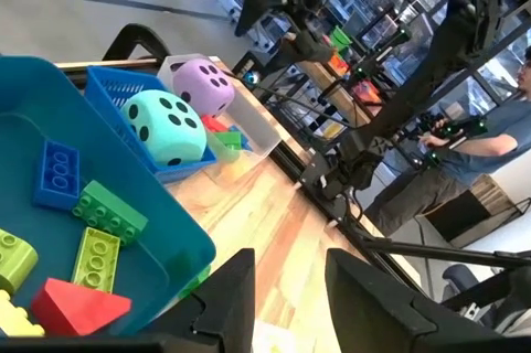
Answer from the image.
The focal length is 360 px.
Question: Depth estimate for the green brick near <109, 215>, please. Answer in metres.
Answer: 0.330 metres from the camera.

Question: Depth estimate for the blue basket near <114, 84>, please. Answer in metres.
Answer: 0.435 metres from the camera.

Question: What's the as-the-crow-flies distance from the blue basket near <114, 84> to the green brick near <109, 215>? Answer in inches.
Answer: About 7.6 inches, straight-line.

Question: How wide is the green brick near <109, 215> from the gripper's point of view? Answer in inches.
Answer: About 1.3 inches, judging by the image.

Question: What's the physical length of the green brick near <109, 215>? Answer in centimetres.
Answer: Looks like 6.3 centimetres.

